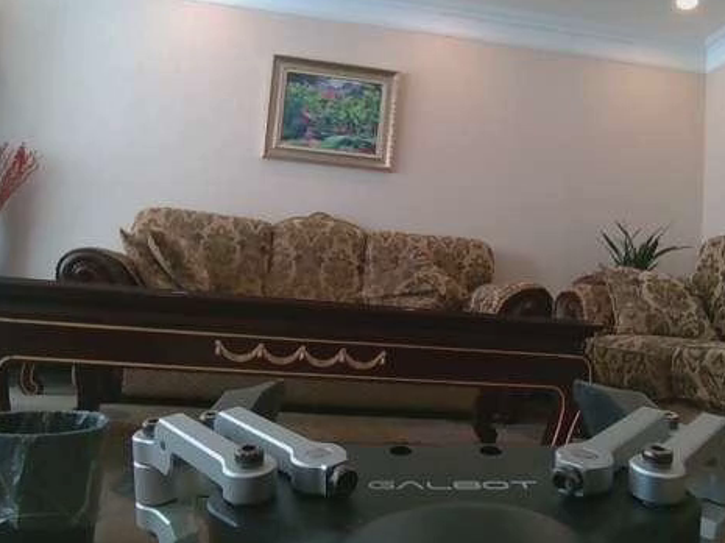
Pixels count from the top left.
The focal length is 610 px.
camera-to-spot at (120, 49) distance ... 3.68 m.
depth at the spot at (293, 326) ... 1.64 m.
the spot at (56, 164) camera depth ... 3.60 m.
the spot at (616, 194) depth ... 3.95 m.
direct distance the spot at (501, 3)–the spot at (293, 326) ... 3.10 m.
depth of the spot at (501, 3) ... 3.85 m.
depth at the spot at (47, 189) ... 3.59 m.
